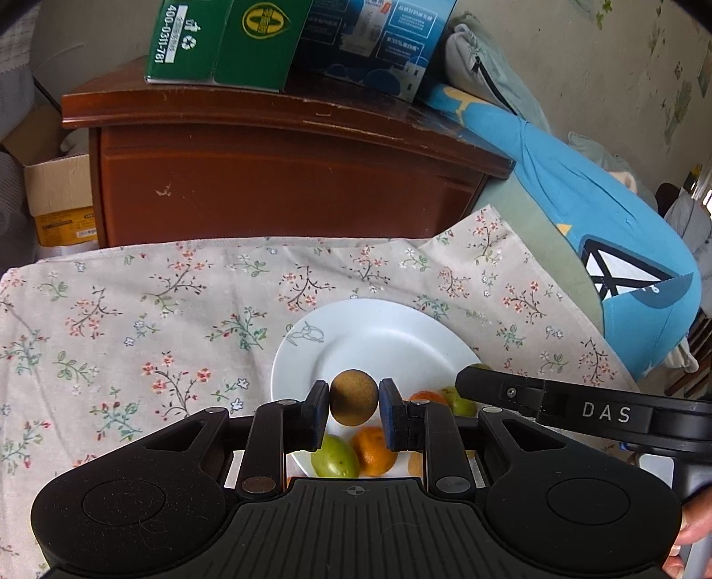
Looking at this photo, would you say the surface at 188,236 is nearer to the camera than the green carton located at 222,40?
No

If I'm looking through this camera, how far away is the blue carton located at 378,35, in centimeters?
I'd estimate 38.0 cm.

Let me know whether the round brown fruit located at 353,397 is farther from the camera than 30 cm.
No

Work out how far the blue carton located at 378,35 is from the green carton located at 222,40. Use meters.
That's roughly 0.333 m.

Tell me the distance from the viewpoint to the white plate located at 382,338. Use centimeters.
Roughly 30.6 cm from the viewpoint.

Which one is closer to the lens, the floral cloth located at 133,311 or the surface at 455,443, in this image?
the surface at 455,443

